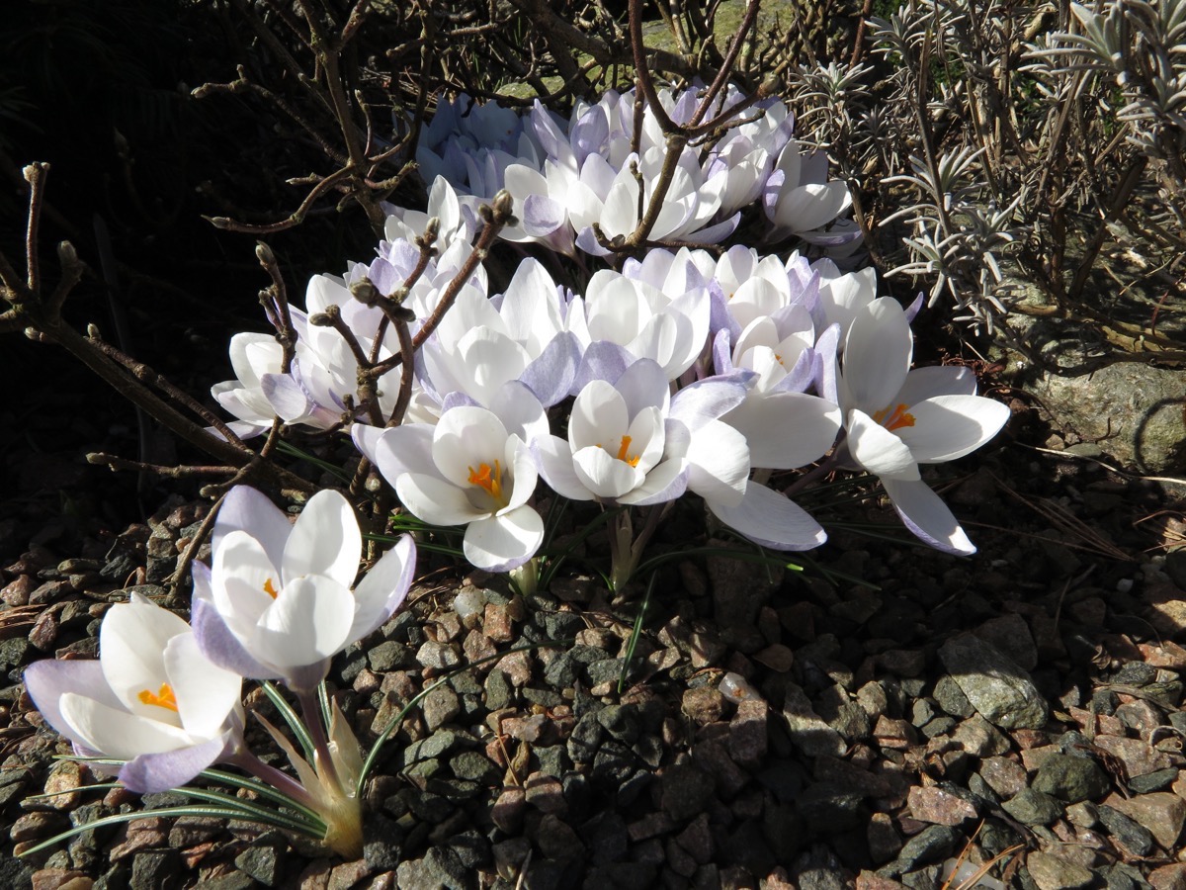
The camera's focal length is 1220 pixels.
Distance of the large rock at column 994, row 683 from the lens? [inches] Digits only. 12.3
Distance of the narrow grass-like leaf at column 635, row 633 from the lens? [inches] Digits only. 12.2
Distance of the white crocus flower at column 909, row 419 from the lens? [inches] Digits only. 11.9
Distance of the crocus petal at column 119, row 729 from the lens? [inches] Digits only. 9.6
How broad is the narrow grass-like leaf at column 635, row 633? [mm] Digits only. 3
